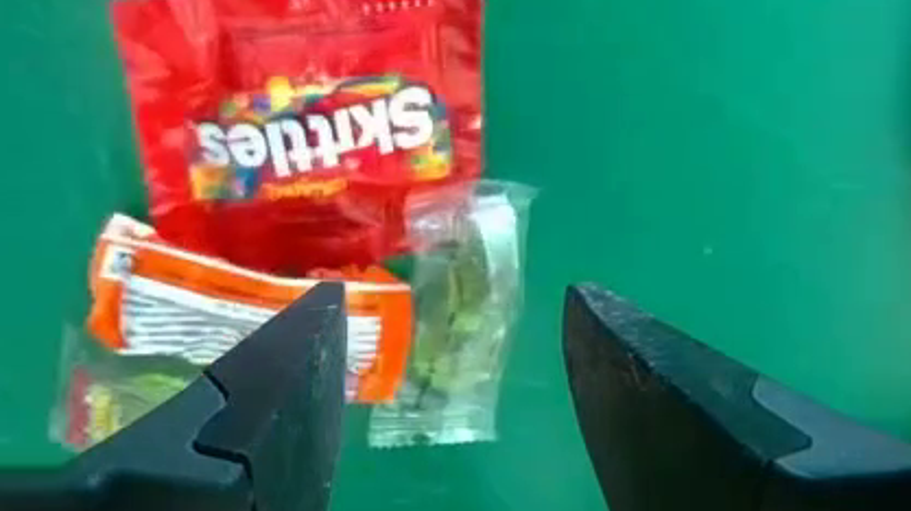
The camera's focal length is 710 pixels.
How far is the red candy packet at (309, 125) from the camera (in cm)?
16.8
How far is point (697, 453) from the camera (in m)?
0.068
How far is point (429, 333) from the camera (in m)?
0.187
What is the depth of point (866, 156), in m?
0.196
